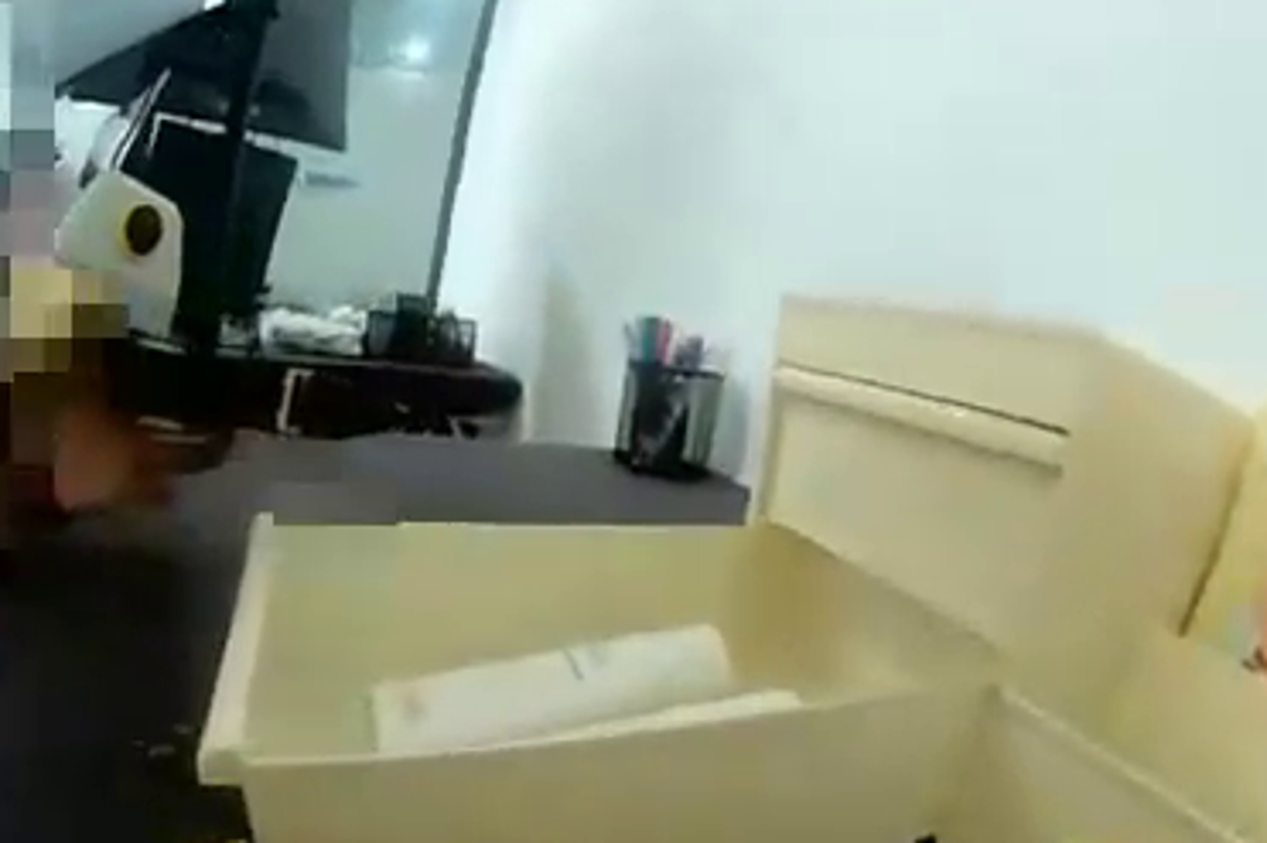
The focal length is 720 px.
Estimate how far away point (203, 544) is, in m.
0.305
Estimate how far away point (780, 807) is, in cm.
15.1
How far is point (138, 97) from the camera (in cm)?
53.3
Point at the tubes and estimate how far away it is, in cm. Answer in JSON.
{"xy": [551, 691], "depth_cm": 20.9}
